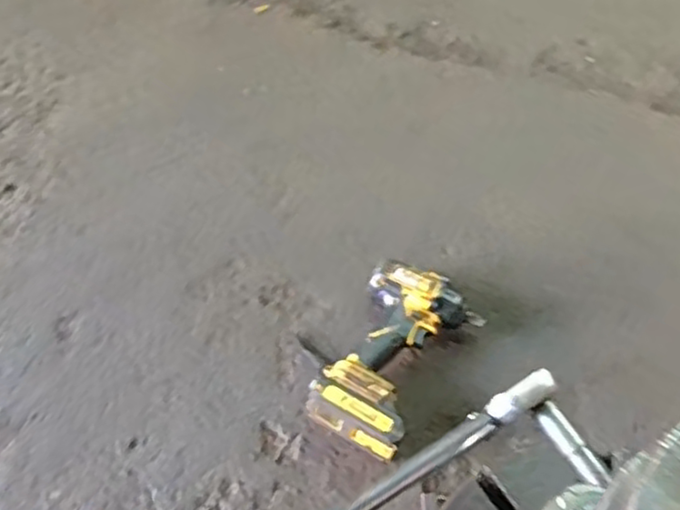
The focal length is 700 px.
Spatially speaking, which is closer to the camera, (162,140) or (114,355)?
(114,355)

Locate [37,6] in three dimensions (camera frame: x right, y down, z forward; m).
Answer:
(-0.535, -0.440, 1.239)

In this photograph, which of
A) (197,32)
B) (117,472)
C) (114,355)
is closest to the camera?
(117,472)

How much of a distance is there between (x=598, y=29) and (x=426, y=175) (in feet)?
1.749

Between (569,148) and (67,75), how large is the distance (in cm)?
81.4

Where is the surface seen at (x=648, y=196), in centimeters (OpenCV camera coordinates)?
(44.9, -8.5, 101.7)

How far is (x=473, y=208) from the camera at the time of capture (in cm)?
104.3

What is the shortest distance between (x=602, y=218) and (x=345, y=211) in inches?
14.68

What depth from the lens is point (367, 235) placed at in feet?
3.332

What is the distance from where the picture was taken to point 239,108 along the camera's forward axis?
3.644ft

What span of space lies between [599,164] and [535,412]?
0.651 m

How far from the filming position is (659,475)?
0.322 metres

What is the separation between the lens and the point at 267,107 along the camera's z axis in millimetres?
1119

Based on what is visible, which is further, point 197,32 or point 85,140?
point 197,32

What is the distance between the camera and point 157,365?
893 millimetres

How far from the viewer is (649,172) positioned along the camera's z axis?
1.040 metres

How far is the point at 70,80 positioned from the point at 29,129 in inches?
4.42

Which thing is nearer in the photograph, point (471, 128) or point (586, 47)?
point (471, 128)

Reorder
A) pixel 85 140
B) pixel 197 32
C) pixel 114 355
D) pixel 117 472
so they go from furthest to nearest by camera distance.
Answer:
pixel 197 32 > pixel 85 140 > pixel 114 355 > pixel 117 472

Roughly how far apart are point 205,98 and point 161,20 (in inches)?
7.80

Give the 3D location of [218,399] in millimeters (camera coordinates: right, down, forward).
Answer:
(-151, 180, 872)

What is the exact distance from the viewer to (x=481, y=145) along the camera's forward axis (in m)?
1.098

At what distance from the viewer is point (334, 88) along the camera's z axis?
115.3cm
